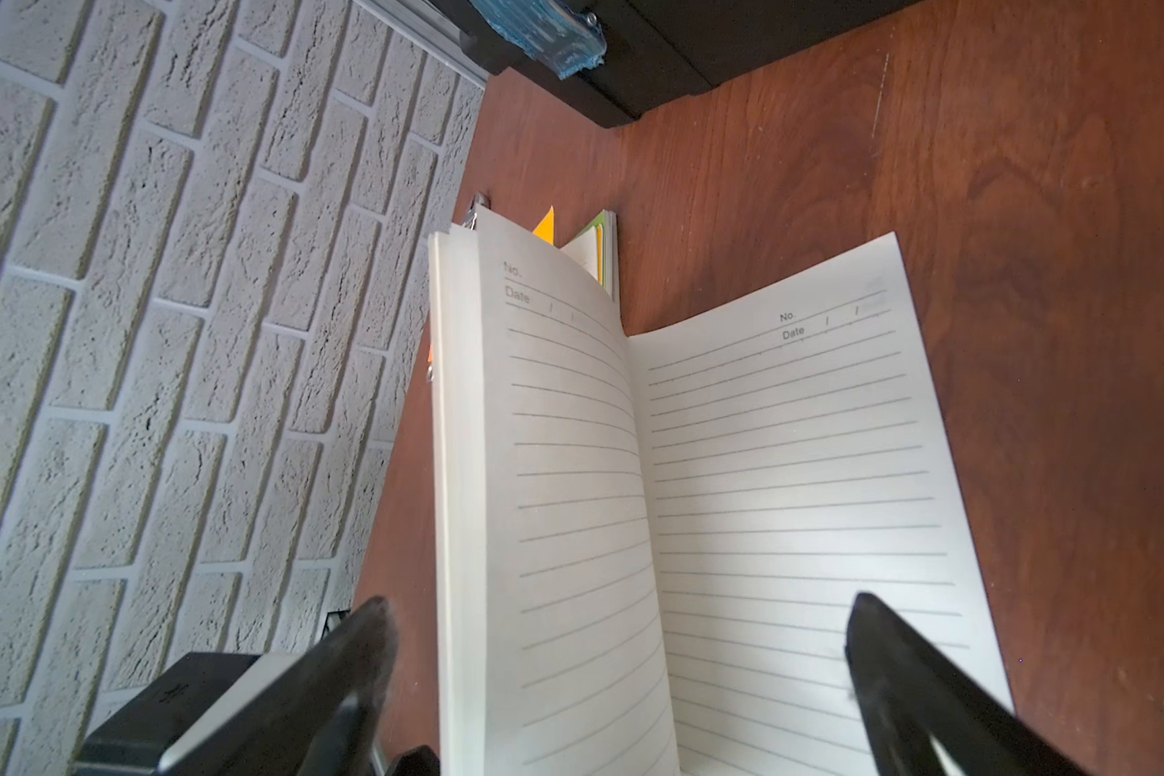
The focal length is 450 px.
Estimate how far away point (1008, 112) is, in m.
0.159
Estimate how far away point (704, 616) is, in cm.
20.0
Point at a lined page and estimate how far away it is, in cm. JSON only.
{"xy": [805, 502], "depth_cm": 17.9}
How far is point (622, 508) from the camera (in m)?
0.172
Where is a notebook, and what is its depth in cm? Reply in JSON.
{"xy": [688, 480], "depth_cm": 22.2}
